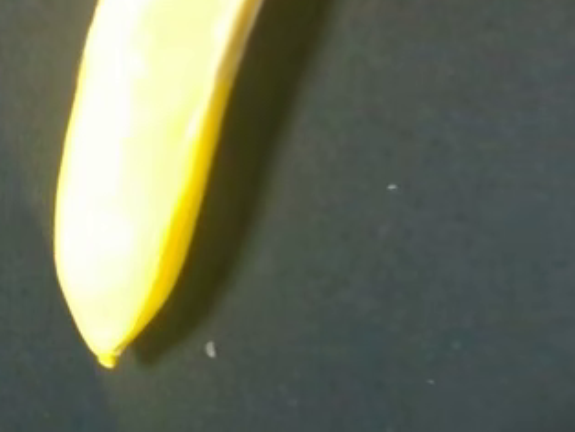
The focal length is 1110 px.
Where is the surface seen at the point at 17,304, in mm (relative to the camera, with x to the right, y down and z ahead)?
(-68, 22, 282)

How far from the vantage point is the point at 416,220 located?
0.28 meters

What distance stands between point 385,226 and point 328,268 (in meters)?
0.02

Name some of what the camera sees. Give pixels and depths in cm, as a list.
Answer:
- banana (162, 101): 24.6 cm

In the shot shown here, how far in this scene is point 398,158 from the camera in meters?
0.28

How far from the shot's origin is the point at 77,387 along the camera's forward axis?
0.922ft

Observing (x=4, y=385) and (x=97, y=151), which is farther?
(x=4, y=385)

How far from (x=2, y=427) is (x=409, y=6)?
0.15 meters

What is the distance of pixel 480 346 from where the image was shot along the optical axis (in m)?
0.28

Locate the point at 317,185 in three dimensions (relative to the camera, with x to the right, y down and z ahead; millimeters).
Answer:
(7, -7, 276)

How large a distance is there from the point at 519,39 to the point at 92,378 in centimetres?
13.5

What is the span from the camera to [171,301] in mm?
279

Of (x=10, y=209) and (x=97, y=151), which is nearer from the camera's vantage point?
(x=97, y=151)

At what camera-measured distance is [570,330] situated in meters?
0.27

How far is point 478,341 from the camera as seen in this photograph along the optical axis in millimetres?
275

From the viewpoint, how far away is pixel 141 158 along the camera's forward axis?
0.815ft
